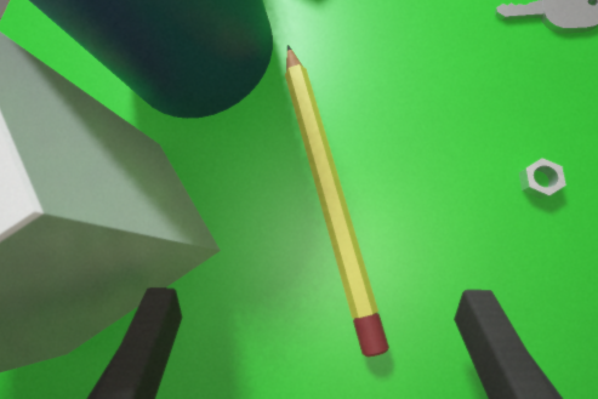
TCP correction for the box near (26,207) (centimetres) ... 5.5 left and 5.7 up
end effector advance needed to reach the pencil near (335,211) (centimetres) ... 3.6
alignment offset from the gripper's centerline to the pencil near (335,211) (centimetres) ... 0.8 right and 1.1 up
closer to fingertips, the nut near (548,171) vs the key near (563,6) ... nut
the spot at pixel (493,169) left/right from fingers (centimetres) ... 7.3 right
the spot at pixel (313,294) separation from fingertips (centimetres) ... 2.9
